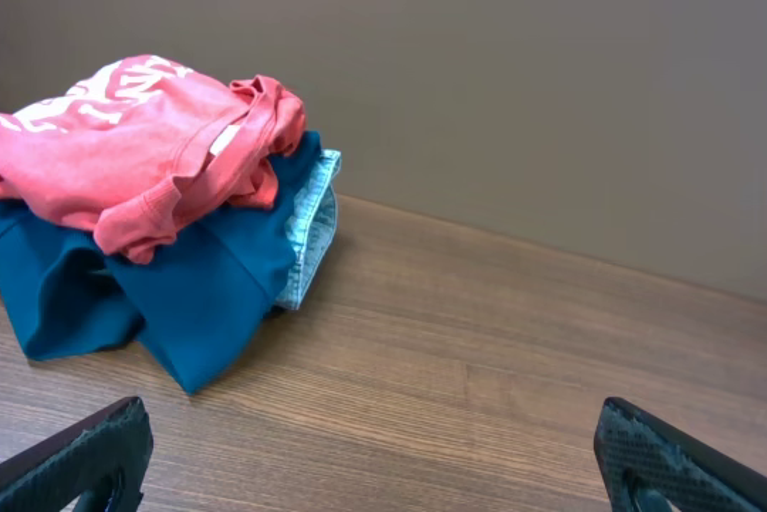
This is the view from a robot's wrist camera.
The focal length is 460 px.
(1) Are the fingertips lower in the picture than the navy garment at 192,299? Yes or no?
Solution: yes
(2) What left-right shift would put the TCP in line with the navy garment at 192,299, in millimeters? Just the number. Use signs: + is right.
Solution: -118
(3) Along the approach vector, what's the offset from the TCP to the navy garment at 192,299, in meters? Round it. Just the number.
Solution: 0.18
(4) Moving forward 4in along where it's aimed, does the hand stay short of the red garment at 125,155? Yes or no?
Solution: yes
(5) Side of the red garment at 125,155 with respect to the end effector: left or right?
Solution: left
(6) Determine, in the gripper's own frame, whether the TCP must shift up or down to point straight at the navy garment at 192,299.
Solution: down
